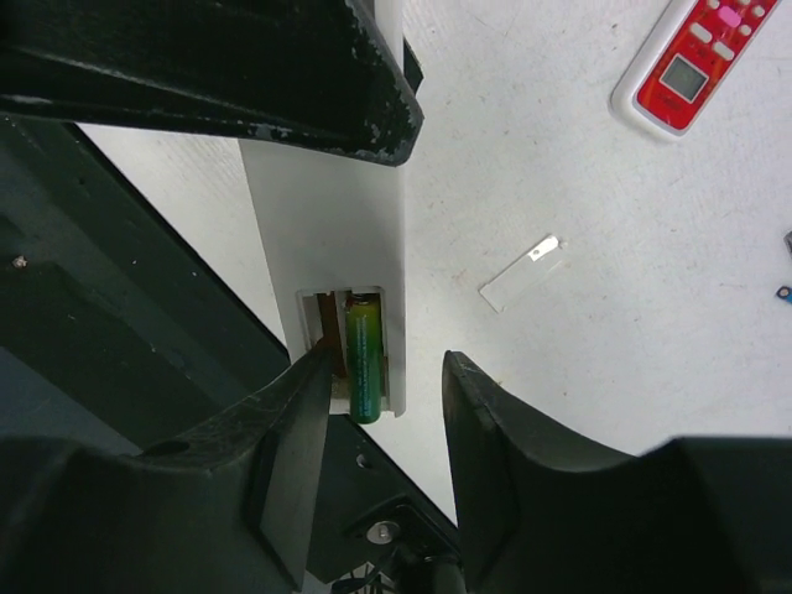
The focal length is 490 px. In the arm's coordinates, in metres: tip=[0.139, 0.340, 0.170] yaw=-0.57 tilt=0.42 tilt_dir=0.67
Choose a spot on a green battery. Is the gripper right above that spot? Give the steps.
Green battery: pixel (364, 312)
Spot straight below the gripper: (383, 356)
Error right in the image ≈ -0.006 m
Error up in the image ≈ 0.019 m
Image right, in the arm's axes = (cos(yaw), sin(yaw)) = (cos(-0.57), sin(-0.57)) = (0.842, -0.540)
Image up, in the arm's axes = (-sin(yaw), cos(yaw)) = (0.540, 0.842)
Move = error right × image right + error up × image up = -0.006 × (0.842, -0.540) + 0.019 × (0.540, 0.842) = (0.005, 0.019) m
Goal = tip + move = (0.139, 0.340) + (0.005, 0.019) = (0.144, 0.359) m
Length of the move = √(0.005² + 0.019²) = 0.01965 m
Lined up (within 0.02 m)? 0.01965 < 0.02, so yes
